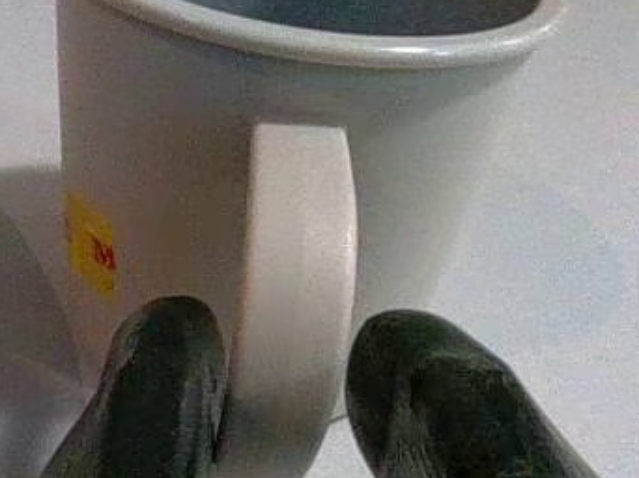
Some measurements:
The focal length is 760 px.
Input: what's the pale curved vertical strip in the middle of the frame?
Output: It's the handle of a mug.
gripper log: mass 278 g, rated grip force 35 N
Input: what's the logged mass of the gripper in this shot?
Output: 278 g
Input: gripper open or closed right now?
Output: Open, fingers apart
Input: Depth to the grey mug at (269, 126), please. (Unit: m) Roughly is fine. Leave out the unit.
Output: 0.10
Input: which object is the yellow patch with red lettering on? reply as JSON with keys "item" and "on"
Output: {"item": "yellow patch", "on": "mug"}
